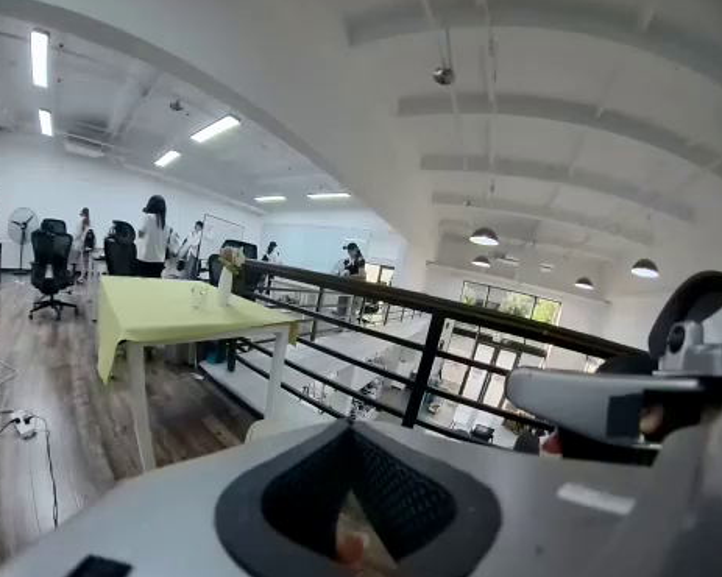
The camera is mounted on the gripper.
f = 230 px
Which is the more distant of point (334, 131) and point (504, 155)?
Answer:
Point (504, 155)
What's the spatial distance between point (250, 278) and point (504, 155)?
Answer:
4.54 metres
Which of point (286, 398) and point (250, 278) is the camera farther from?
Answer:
Point (250, 278)
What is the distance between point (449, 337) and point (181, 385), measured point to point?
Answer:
7.72 metres
